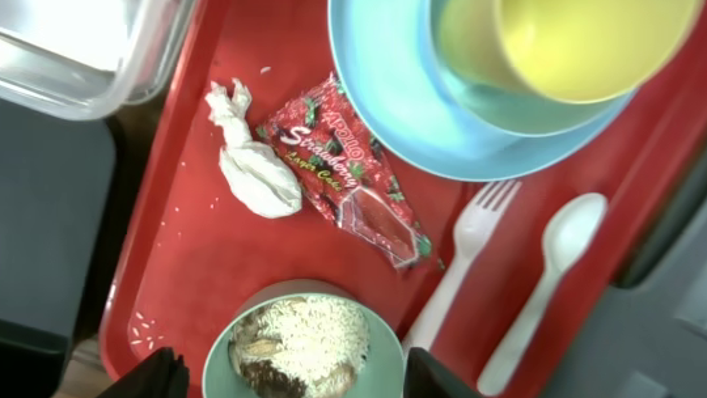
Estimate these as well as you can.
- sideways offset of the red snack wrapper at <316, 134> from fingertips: 0.5 in right
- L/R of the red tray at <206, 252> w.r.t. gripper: left
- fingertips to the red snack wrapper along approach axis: 7.0 in
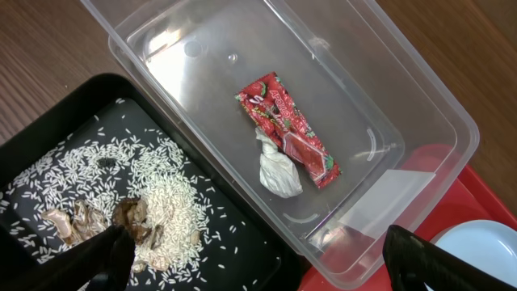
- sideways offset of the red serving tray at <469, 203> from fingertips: 10.5 in right
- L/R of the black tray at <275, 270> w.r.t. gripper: right
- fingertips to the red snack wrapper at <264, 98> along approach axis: 8.0 in
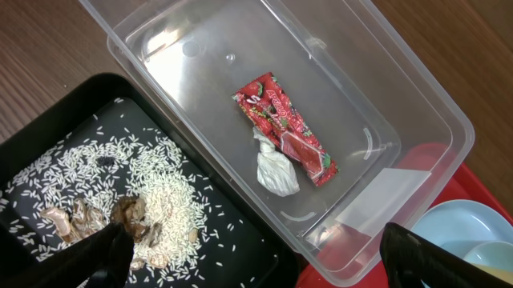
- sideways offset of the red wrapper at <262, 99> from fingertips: 0.2 in right
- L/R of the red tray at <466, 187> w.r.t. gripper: right
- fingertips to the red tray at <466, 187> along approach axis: 7.9 in
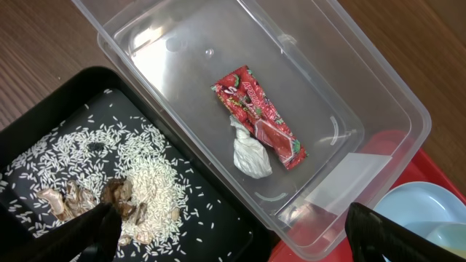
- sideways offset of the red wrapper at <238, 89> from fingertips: 0.2 in right
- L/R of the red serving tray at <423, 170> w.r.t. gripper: right
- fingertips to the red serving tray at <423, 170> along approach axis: 7.9 in
